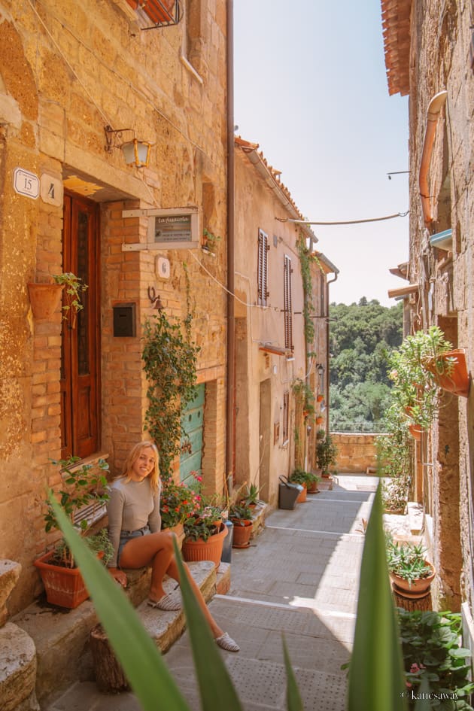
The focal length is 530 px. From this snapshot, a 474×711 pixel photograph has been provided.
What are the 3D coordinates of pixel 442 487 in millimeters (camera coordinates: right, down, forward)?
(1852, 1192, 4812)

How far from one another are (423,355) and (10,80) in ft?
10.5

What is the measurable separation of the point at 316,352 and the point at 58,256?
14377 mm

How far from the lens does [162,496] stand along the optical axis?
502 centimetres

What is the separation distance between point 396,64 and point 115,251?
718cm

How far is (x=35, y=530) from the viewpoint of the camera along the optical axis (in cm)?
349

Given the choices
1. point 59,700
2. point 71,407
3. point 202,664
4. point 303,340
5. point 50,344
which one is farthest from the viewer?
point 303,340

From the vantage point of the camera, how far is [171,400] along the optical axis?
5484 mm

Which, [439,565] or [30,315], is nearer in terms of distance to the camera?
[30,315]

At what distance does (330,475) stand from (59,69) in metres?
15.3

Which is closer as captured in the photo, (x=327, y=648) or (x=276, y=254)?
(x=327, y=648)

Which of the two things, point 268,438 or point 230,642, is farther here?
point 268,438

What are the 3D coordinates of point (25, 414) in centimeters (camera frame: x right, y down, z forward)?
(-135, 38, 341)

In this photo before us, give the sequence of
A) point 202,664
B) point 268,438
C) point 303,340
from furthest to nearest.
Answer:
point 303,340
point 268,438
point 202,664

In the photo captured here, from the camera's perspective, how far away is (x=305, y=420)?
14.1 metres

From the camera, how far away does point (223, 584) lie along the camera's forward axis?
5535 mm

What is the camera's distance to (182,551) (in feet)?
17.5

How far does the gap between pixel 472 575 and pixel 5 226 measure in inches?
142

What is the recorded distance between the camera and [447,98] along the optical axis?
393 cm

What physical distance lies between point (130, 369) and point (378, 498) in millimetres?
4378

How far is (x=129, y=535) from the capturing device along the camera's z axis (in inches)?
160

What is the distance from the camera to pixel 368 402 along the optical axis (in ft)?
112

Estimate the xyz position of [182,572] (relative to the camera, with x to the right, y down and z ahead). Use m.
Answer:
(-0.07, 0.28, 0.70)
